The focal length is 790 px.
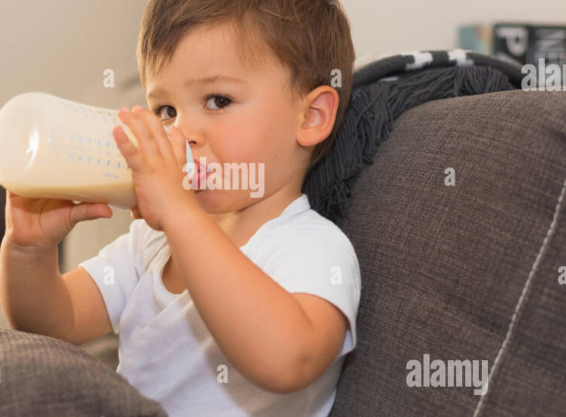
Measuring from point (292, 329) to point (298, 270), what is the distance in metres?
0.10

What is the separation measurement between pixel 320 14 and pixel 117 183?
0.37 m

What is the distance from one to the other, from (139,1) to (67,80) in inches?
16.9

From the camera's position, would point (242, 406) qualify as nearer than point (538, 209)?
No

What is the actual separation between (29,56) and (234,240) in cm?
230

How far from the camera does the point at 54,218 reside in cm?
88

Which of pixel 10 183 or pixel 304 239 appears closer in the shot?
pixel 10 183

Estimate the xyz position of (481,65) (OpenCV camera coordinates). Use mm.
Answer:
(263, -190, 1078)

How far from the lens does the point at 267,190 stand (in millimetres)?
943

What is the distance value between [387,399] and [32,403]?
0.34m

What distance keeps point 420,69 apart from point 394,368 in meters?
0.44

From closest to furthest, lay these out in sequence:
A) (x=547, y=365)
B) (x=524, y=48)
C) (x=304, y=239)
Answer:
(x=547, y=365)
(x=304, y=239)
(x=524, y=48)

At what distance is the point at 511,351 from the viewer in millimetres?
701

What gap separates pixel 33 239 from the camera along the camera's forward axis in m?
0.87

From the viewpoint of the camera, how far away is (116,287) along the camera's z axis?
102 cm

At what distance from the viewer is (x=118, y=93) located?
166 cm

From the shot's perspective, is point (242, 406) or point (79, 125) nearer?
point (79, 125)

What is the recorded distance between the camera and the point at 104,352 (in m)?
1.38

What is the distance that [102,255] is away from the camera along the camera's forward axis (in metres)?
1.04

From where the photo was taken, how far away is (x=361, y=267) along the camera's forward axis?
89cm

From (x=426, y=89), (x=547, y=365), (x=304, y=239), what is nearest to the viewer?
(x=547, y=365)

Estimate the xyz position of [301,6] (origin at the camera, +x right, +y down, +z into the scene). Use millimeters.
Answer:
(21, -241, 951)

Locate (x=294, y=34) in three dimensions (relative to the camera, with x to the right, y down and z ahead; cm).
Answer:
(1, -20, 92)
